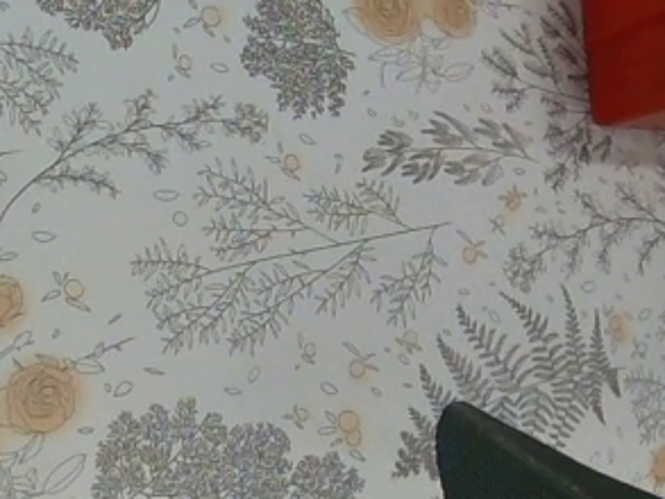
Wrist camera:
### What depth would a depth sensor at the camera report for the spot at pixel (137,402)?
The depth of the spot at pixel (137,402) is 13.5 in.

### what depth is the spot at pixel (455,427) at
The estimated depth of the spot at pixel (455,427) from the camera is 5.7 in.

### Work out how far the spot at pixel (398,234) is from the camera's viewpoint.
The spot at pixel (398,234) is at a depth of 16.9 in.

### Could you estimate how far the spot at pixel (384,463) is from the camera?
The depth of the spot at pixel (384,463) is 16.1 in.

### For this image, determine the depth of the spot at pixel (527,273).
The camera is separated from the spot at pixel (527,273) by 18.7 in.

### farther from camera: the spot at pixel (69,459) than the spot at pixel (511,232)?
No

